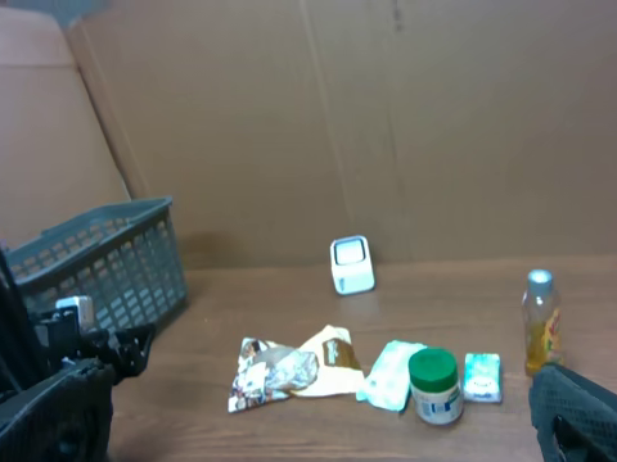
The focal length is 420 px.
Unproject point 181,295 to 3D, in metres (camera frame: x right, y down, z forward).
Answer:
(-0.309, 0.160, 1.043)

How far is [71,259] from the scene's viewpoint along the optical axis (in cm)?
76.7

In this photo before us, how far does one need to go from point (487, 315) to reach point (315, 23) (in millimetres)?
684

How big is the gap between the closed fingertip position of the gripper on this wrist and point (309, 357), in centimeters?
64.4

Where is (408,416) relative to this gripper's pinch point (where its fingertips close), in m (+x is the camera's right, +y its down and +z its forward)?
(0.138, 0.231, 0.493)

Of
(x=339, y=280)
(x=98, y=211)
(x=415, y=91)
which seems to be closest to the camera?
(x=415, y=91)

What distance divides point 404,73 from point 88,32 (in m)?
0.870

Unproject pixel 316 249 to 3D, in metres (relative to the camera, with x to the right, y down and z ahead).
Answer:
(0.024, 0.050, 1.118)

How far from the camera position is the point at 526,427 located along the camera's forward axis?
52.0 centimetres

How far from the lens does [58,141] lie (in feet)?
3.919

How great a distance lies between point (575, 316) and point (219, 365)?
25.72 inches

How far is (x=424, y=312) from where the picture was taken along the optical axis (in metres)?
0.804

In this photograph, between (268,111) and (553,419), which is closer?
(553,419)

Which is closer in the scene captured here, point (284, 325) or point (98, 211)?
point (284, 325)

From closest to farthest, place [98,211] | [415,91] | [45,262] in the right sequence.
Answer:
[415,91] → [45,262] → [98,211]

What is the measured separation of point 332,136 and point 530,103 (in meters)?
0.419

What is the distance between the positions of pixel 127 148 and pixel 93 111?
161 millimetres

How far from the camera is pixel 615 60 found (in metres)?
0.686

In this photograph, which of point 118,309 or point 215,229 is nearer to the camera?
point 118,309

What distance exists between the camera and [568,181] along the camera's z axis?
2.609ft

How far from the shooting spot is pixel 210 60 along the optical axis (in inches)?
40.11

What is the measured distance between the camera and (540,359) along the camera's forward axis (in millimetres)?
570

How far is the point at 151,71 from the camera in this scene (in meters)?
1.108

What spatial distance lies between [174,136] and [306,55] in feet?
1.514

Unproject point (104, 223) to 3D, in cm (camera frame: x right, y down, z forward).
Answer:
(-53.6, -1.9, 112.7)

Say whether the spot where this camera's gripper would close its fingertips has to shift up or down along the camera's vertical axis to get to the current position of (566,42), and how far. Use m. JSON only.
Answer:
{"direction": "up", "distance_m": 0.368}

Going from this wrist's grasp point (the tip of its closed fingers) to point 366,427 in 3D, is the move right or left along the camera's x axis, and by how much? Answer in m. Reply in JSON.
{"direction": "right", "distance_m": 0.079}
